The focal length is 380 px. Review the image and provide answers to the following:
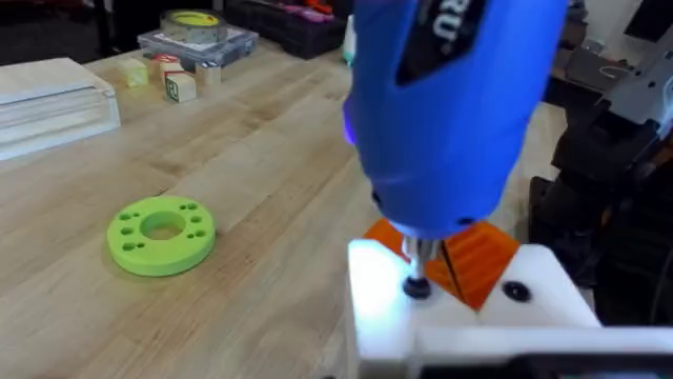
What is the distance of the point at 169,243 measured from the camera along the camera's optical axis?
32.9 cm

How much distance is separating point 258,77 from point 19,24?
3153mm

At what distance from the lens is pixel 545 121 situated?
30.52 inches

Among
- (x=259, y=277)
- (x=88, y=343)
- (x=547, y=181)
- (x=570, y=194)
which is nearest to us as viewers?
(x=88, y=343)

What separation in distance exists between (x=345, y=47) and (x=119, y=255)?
0.637 m

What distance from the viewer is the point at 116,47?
8.318 feet

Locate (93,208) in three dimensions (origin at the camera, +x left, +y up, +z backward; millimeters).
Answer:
(233, -15, -371)

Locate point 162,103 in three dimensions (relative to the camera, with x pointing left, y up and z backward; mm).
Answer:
(247, 129, -552)

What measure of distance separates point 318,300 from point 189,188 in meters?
0.193

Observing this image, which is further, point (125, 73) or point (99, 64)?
point (99, 64)

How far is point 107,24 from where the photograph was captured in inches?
98.95

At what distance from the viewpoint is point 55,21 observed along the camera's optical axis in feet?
9.651

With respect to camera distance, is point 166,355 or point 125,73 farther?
point 125,73

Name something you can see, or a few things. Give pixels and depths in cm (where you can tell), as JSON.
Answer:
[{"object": "white holder", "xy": [405, 305]}, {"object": "table", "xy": [263, 158], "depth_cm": 49.0}, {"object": "lime-green disc", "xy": [161, 234], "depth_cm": 35.7}]

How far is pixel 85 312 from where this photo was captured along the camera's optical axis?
0.288 m

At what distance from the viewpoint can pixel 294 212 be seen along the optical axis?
1.378 feet

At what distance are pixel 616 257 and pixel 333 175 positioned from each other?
1.067 ft

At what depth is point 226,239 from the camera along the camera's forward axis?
0.370m
